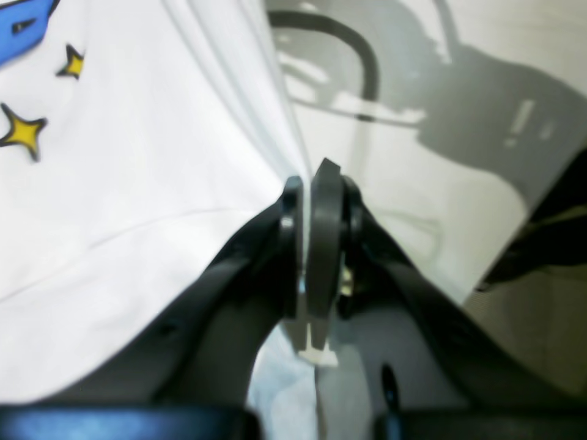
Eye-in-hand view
Prompt: Would you say the spot at (551, 116) is behind the spot at (64, 312), depth-wise, from the camera's view? True or false?
Response: True

Prompt: The spot at (551, 116) to the spot at (69, 145), how far (cm)?
Response: 27.6

Prompt: Check whether the distance from the camera to the spot at (197, 116) is below 8.6cm. True or false?
Response: False

Prompt: camera to the spot at (291, 66) distance pls
(in cm)
Response: 19.0

Prompt: What's the camera depth reading for the spot at (114, 212) (cm)?
Response: 17.3

Prompt: Camera distance of the spot at (332, 88) (cm)?
Response: 18.9

Prompt: How far does the spot at (114, 212) sit from the spot at (64, 312) (cm)?
Response: 5.1

